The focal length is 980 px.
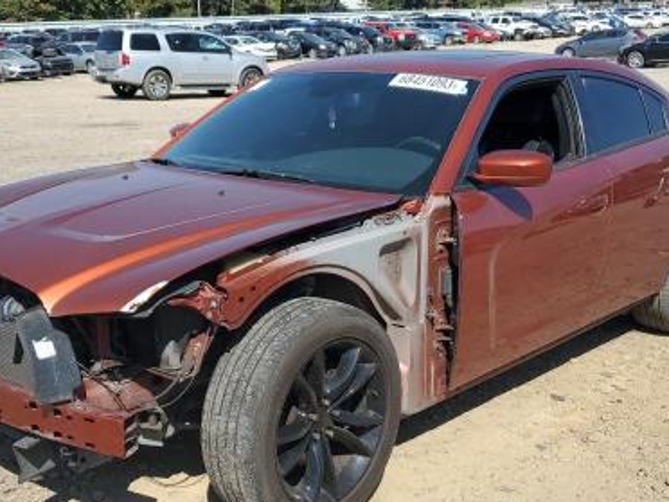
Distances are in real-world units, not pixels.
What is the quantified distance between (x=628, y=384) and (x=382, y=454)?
204 centimetres

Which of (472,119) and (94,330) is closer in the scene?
(94,330)

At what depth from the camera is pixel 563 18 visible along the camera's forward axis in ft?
245

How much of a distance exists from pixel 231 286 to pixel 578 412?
2329mm

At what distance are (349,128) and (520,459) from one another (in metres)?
1.66

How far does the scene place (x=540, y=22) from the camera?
69.9 meters

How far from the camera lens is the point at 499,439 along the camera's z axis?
4520 millimetres

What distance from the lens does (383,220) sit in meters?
3.83

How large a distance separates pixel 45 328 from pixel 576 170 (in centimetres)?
269

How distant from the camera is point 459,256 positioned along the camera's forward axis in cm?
400

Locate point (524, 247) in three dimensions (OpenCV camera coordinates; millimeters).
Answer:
(821, -13, 4338)

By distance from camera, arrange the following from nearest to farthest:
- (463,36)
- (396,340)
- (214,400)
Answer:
(214,400)
(396,340)
(463,36)

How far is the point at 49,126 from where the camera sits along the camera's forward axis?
18342mm

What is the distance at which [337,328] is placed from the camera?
3482mm

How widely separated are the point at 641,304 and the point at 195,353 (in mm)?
3459

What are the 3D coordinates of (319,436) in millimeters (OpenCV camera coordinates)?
(-56, 680, 3575)

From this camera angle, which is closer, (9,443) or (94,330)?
(94,330)

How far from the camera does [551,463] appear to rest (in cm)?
432

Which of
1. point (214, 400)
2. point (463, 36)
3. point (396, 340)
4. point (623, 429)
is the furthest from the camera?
point (463, 36)

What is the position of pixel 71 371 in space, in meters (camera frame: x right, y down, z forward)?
(-0.88, 0.40, 3.21)

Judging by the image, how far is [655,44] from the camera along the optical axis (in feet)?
124

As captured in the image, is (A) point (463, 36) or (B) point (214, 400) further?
(A) point (463, 36)

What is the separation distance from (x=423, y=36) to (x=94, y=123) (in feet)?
129
